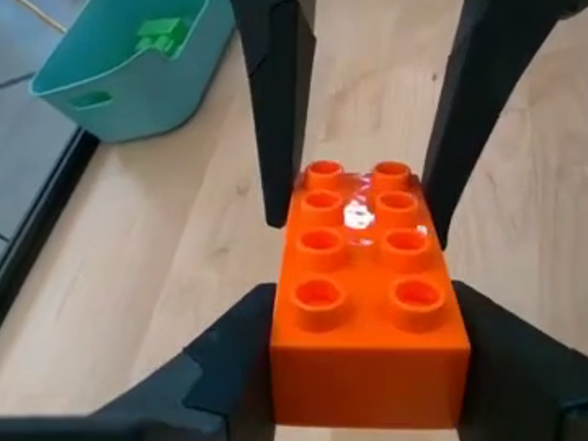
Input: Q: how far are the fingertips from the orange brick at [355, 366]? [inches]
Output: 1.1 inches.
